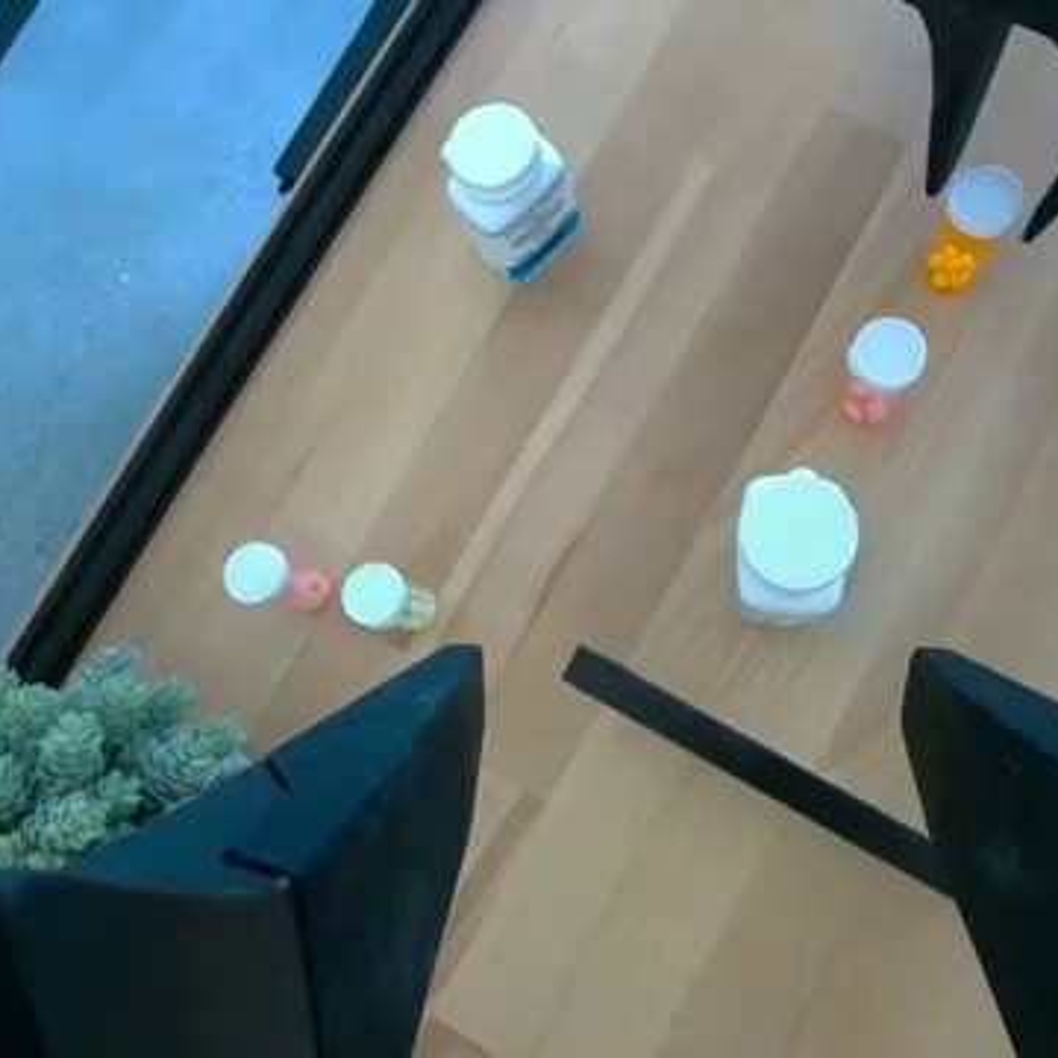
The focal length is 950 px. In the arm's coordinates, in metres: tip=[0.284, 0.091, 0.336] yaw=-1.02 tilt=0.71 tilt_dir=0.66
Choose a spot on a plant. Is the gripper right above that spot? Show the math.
Plant: at (54, 765)
Spot straight below the gripper: (700, 846)
Error right in the image: about -0.227 m
Error up in the image: about 0.021 m
Image right, in the arm's axes = (cos(yaw), sin(yaw)) = (cos(-1.02), sin(-1.02)) = (0.523, -0.852)
Image up, in the arm's axes = (-sin(yaw), cos(yaw)) = (0.852, 0.523)
Move = error right * image right + error up * image up = -0.227 * (0.523, -0.852) + 0.021 * (0.852, 0.523) = (-0.101, 0.204) m
Target = tip + move = (0.284, 0.091) + (-0.101, 0.204) = (0.183, 0.295) m
Distance to move = sqrt((-0.101)^2 + 0.204^2) = 0.228 m
Lined up (within 0.02 m)? 0.228 >= 0.02, so no
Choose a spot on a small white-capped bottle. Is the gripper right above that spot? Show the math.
Small white-capped bottle: at (512, 180)
Spot straight below the gripper: (700, 846)
Error right in the image: about -0.072 m
Error up in the image: about 0.266 m
Image right, in the arm's axes = (cos(yaw), sin(yaw)) = (cos(-1.02), sin(-1.02)) = (0.523, -0.852)
Image up, in the arm's axes = (-sin(yaw), cos(yaw)) = (0.852, 0.523)
Move = error right * image right + error up * image up = -0.072 * (0.523, -0.852) + 0.266 * (0.852, 0.523) = (0.189, 0.200) m
Target = tip + move = (0.284, 0.091) + (0.189, 0.200) = (0.473, 0.291) m
Distance to move = sqrt(0.189^2 + 0.200^2) = 0.275 m
Lined up (within 0.02 m)? 0.275 >= 0.02, so no
